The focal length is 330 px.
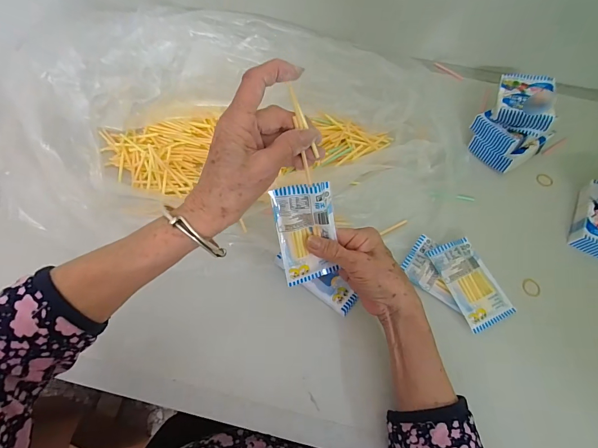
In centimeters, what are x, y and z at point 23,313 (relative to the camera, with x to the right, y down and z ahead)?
(-18.9, 6.2, 23.3)

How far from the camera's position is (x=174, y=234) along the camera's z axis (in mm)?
256

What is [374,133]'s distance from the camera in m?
0.50

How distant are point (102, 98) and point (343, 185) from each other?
1.078ft

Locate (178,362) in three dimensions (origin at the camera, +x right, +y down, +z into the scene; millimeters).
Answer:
(-131, 151, 365)

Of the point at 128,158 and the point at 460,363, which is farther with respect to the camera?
the point at 128,158

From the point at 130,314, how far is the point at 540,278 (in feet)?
1.69

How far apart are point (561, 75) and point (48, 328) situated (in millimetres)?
769

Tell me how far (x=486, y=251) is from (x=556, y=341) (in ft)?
0.47

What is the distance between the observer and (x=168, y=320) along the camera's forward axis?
377 mm

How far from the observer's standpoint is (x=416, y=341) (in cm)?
31.0

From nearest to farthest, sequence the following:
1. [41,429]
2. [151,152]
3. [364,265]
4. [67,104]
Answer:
[364,265] < [67,104] < [151,152] < [41,429]

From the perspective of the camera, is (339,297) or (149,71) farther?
(149,71)

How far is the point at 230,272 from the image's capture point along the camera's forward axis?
41.0cm

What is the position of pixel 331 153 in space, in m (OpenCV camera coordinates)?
(0.048, -0.100, 0.481)

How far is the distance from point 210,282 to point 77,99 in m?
0.25

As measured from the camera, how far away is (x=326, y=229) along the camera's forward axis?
1.121ft

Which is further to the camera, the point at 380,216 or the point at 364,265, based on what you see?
the point at 380,216

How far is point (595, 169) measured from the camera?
1.628 feet

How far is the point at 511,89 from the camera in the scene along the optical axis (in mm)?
477

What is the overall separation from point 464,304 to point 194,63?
0.49 meters

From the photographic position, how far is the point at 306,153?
308mm

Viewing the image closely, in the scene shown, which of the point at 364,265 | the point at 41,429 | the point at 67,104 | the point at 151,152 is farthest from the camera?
the point at 41,429
